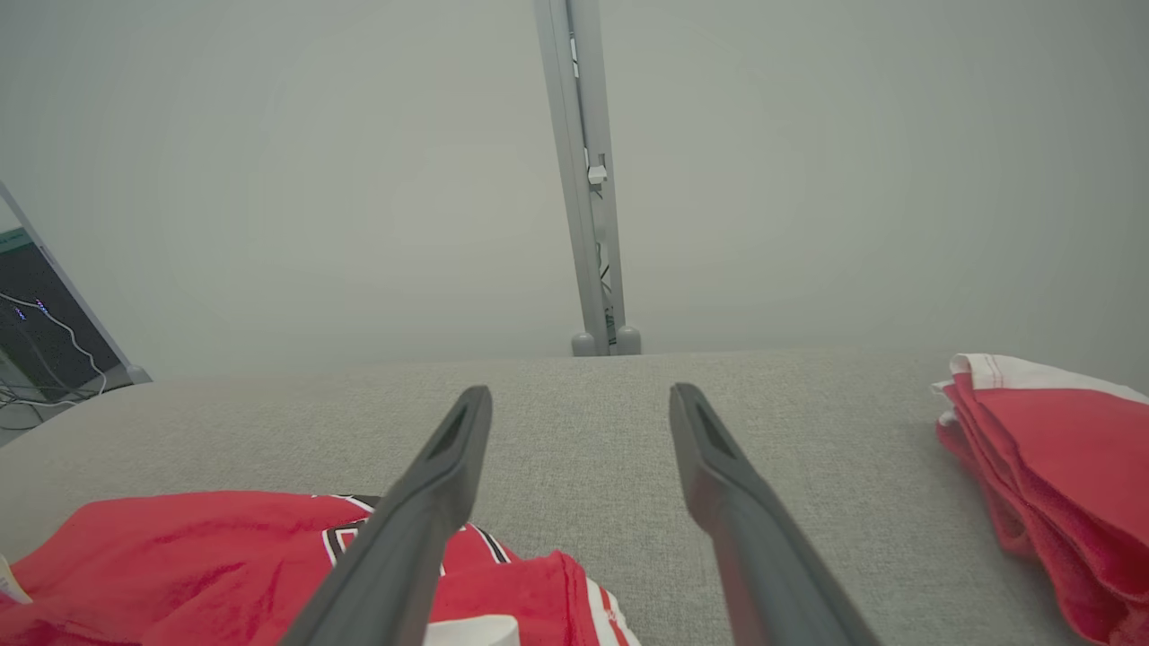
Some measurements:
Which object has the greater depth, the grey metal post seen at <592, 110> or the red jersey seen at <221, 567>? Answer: The grey metal post
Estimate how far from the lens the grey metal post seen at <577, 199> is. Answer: 62.4 centimeters
